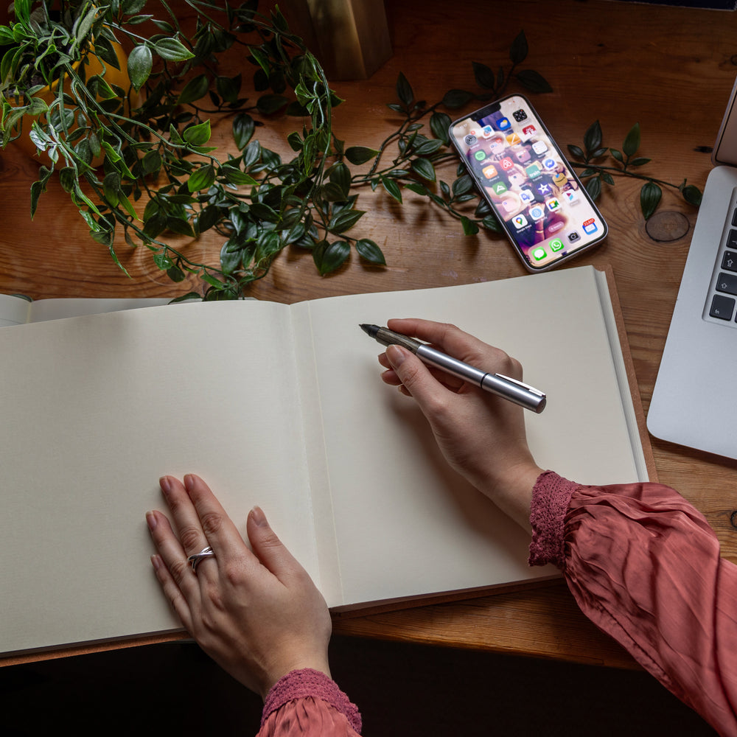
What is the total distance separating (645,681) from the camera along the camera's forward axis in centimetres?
114

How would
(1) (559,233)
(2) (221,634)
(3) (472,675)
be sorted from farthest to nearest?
(3) (472,675), (1) (559,233), (2) (221,634)

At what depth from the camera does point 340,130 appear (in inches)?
28.7

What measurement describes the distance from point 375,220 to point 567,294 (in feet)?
0.75

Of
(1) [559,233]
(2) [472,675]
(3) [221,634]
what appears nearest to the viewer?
(3) [221,634]

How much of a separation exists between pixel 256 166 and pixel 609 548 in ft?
1.73

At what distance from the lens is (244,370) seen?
0.59 metres

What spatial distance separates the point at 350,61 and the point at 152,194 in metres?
0.27

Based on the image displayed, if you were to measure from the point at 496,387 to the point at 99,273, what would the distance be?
0.46 metres

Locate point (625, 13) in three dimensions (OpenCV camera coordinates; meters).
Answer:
(0.32, -0.44, 0.75)

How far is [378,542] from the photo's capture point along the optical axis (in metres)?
0.58

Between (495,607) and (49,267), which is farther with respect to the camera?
(49,267)

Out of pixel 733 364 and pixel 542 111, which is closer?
pixel 733 364

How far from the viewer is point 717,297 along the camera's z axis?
64 centimetres

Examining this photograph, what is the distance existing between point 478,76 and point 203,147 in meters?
0.33

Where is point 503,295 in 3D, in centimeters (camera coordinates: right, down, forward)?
(14, -8, 65)

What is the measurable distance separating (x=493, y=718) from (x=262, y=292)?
928mm

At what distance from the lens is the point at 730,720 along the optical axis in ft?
1.45

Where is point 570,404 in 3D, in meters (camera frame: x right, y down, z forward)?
(0.20, 0.04, 0.62)

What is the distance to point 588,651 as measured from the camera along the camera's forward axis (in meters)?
0.57

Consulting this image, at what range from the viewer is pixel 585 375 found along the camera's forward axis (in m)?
0.63

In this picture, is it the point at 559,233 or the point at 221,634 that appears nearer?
the point at 221,634

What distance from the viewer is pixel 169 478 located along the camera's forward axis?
0.57 m
